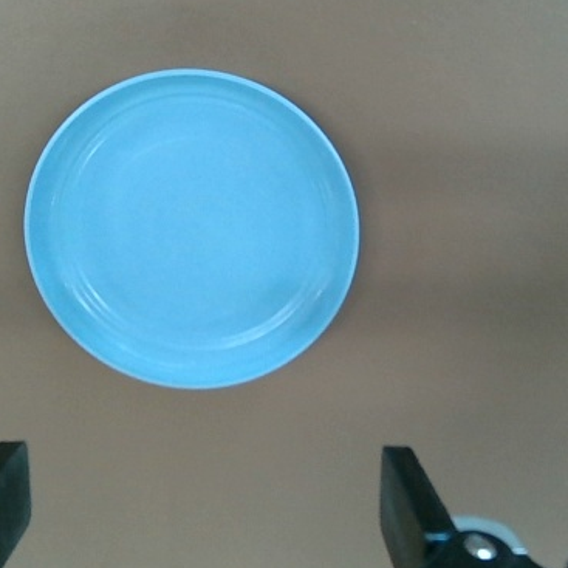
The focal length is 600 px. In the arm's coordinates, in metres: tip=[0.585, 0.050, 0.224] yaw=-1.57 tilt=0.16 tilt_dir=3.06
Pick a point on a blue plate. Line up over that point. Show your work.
Blue plate: at (194, 226)
Where the gripper would land: (234, 239)
Offset right in the picture: about -0.025 m
Offset up in the picture: about 0.008 m
Picture right, in the arm's axes = (cos(yaw), sin(yaw)) = (cos(-1.57), sin(-1.57)) = (0.001, -1.000)
Picture up, in the arm's axes = (-sin(yaw), cos(yaw)) = (1.000, 0.001)
Move = offset right * picture right + offset up * picture up = -0.025 * (0.001, -1.000) + 0.008 * (1.000, 0.001) = (0.008, 0.025) m
Target = tip + move = (0.585, 0.050) + (0.008, 0.025) = (0.593, 0.075) m
Distance to move = sqrt(0.008^2 + 0.025^2) = 0.026 m
Lined up before the move (within 0.02 m)? 0.026 >= 0.02, so no
